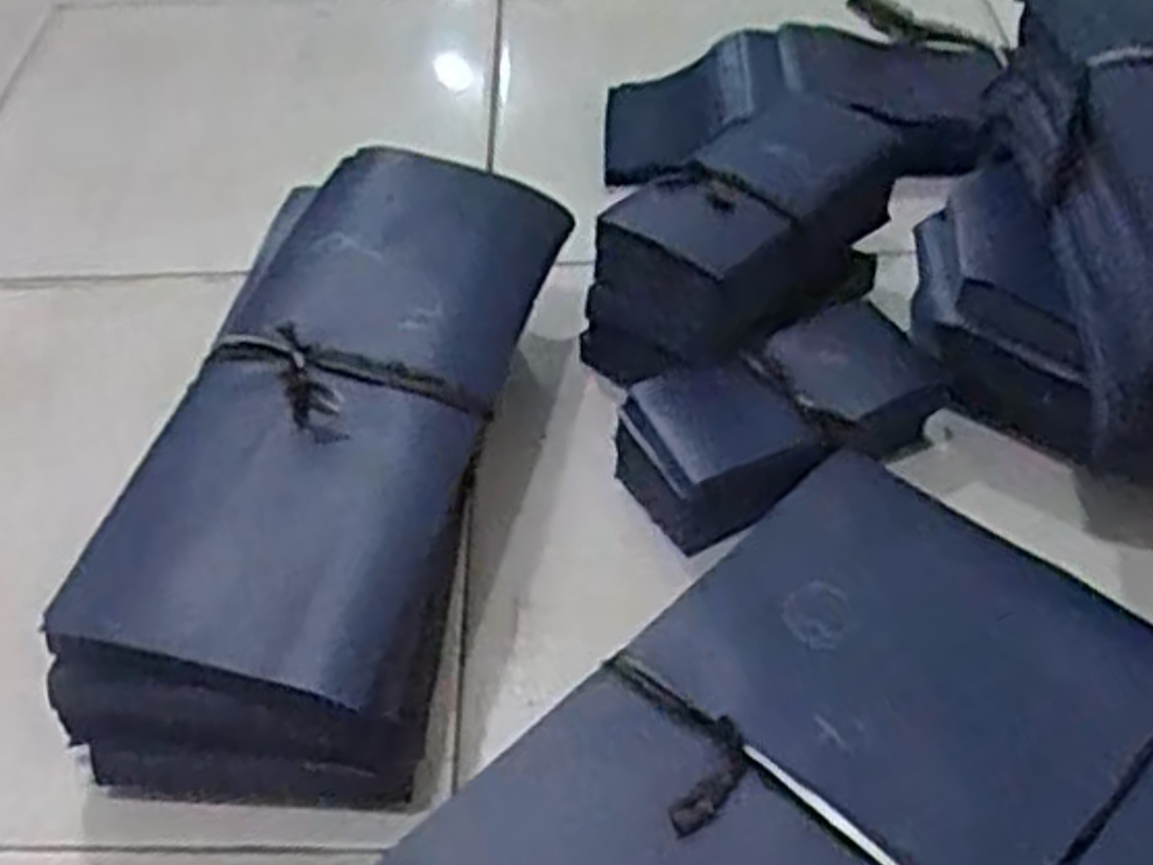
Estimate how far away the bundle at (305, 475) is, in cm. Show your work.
Endpoints: (386, 146), (200, 800)
True size ≈ 34.3 cm
Size in pixels = √((386 − 200)² + (800 − 146)²) = 680 px
Focal length ≈ 1250 px
Distance from the camera = focal length × true size / size in pixels = 1250 × 34.3 / 680 = 63.1 cm
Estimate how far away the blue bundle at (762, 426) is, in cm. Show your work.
Endpoints: (626, 489), (914, 344)
True size ≈ 16.8 cm
Size in pixels = √((914 − 626)² + (489 − 344)²) = 322 px
Distance from the camera = focal length × true size / size in pixels = 1250 × 16.8 / 322 = 65.2 cm
